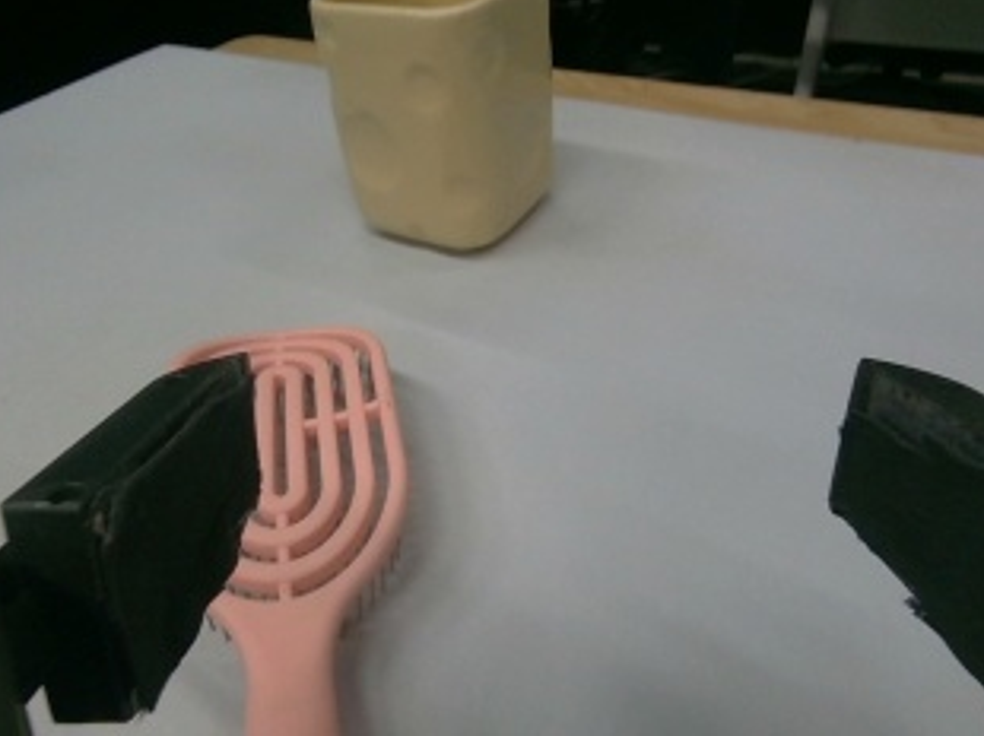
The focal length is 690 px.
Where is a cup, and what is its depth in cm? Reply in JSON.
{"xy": [433, 39], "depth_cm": 25.9}
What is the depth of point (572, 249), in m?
0.325
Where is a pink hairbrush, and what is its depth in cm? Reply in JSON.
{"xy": [325, 525], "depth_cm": 19.0}
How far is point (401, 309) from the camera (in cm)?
30.3
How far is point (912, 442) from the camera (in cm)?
7.8
